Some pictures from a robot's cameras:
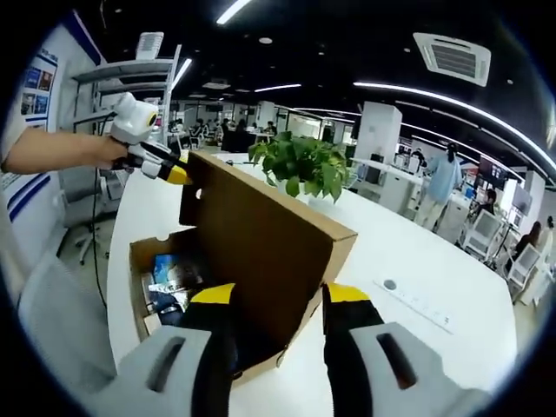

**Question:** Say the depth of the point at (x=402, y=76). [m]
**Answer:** About 2.27 m

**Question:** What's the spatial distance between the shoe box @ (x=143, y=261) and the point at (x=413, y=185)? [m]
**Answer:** About 3.50 m

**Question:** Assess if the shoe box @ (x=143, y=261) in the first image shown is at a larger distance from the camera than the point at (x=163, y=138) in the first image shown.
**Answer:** No

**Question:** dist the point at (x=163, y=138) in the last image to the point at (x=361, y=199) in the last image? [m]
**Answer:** About 2.01 m

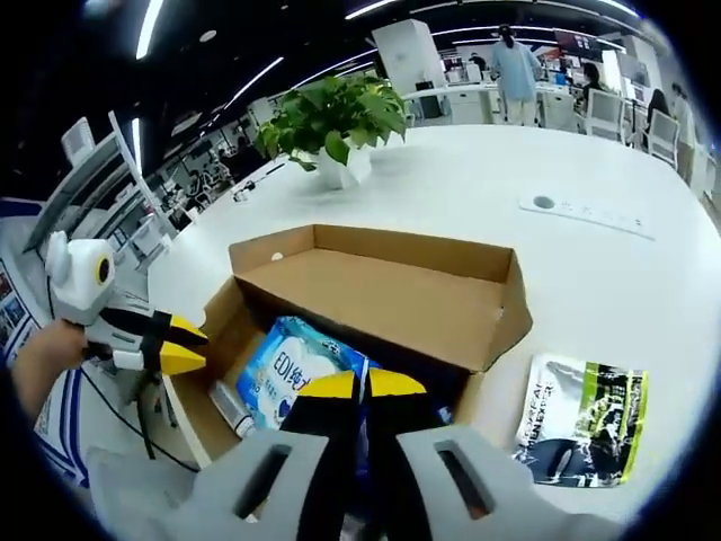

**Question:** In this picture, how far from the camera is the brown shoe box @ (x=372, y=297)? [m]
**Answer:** About 0.21 m

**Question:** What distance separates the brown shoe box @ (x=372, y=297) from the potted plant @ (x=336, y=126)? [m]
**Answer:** About 0.41 m

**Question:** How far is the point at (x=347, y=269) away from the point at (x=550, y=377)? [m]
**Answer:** About 0.25 m

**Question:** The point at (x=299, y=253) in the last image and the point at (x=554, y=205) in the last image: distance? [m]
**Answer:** About 0.43 m

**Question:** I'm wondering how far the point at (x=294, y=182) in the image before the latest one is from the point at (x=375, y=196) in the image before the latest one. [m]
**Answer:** About 3.66 m

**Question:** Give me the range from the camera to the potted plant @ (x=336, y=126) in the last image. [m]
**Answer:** About 0.45 m

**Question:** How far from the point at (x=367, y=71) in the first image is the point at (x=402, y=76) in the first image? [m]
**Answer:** About 0.80 m

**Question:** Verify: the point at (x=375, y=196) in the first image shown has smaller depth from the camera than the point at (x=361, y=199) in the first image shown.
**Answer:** No

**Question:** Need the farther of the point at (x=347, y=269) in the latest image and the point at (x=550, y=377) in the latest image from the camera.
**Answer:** The point at (x=347, y=269) in the latest image

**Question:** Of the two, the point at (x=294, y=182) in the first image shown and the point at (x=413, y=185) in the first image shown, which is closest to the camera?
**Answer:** The point at (x=294, y=182) in the first image shown

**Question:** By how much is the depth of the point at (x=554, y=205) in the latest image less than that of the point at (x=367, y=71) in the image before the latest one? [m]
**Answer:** 2.47 m

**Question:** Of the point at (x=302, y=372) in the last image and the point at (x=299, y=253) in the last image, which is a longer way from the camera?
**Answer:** The point at (x=299, y=253) in the last image

